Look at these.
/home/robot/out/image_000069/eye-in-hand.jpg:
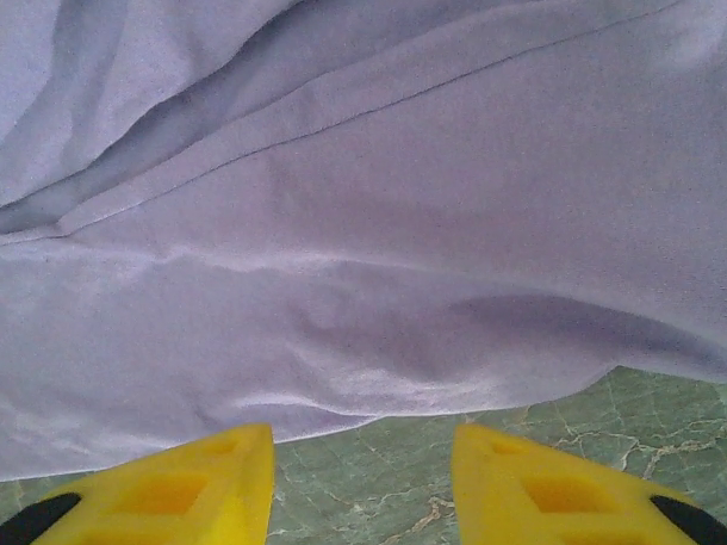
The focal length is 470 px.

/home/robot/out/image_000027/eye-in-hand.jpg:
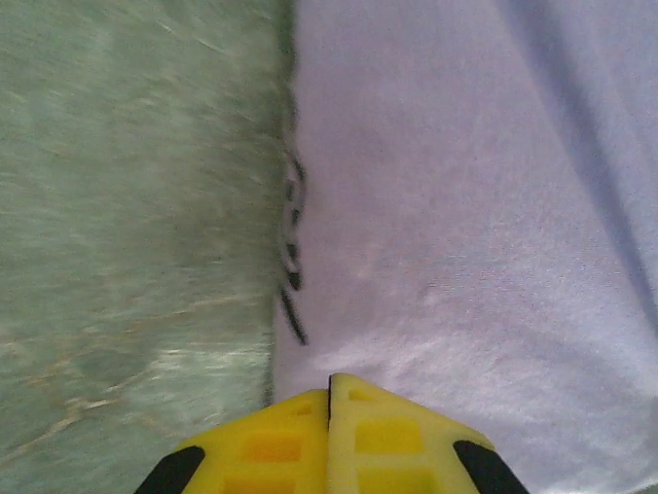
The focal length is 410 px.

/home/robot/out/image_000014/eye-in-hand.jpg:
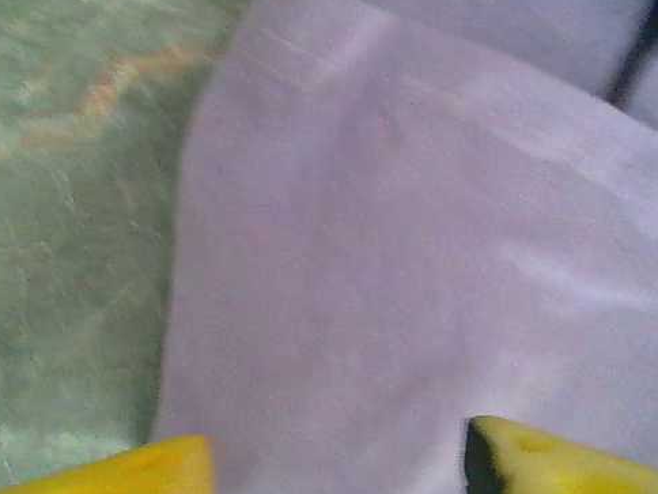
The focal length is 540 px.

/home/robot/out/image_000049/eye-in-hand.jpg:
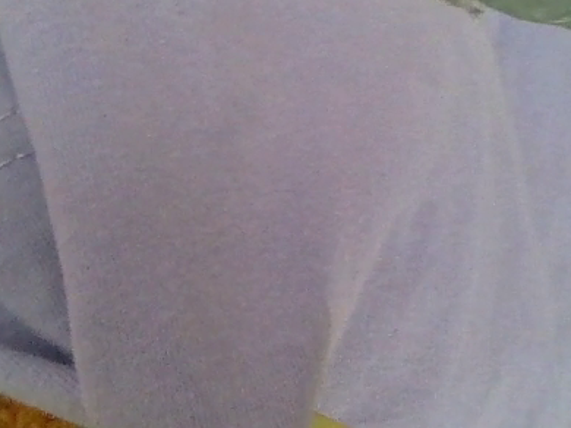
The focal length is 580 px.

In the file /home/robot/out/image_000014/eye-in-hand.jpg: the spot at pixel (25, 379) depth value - 0.15 m
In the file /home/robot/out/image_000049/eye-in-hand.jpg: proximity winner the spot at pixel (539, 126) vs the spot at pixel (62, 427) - the spot at pixel (539, 126)
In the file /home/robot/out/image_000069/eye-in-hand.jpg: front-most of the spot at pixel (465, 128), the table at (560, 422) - the spot at pixel (465, 128)
